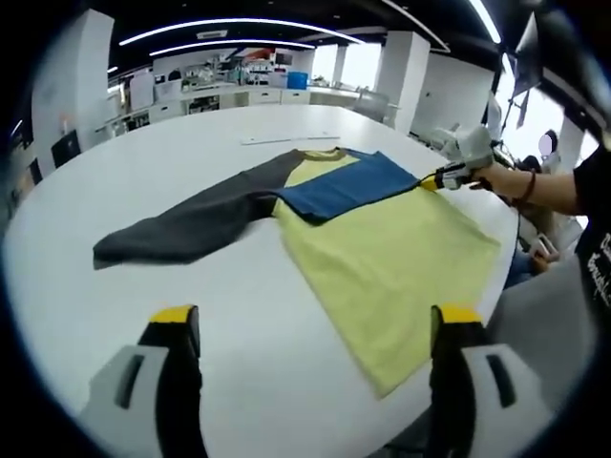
**Question:** Which is more close to camera, the dark grey sleeve at (x=191, y=224) or point (x=430, y=109)?
**Answer:** The dark grey sleeve at (x=191, y=224).

**Question:** Which is more close to camera, the white table at (x=253, y=382) or the blue sleeve at (x=348, y=183)?
**Answer:** The white table.

**Question:** Which is more close to camera, point (x=224, y=156) or point (x=179, y=235)?
**Answer:** Point (x=179, y=235).

**Question:** Which is more close to camera, point (x=403, y=182) or the garment at (x=382, y=258)?
**Answer:** The garment at (x=382, y=258).

**Question:** Which is more close to camera, point (x=323, y=244) or point (x=314, y=66)?
**Answer:** Point (x=323, y=244).

**Question:** What's the z-distance of point (x=396, y=85) from the camera, in cm?
**Answer:** 346.9 centimeters.

**Question:** How far is the blue sleeve at (x=348, y=183) located from point (x=179, y=235), in cm?
**Answer:** 28.6 centimeters.

**Question:** Taking depth into account, what's the distance between the garment at (x=382, y=258) and the dark grey sleeve at (x=191, y=224), in cm?
**Answer:** 24.8 centimeters.

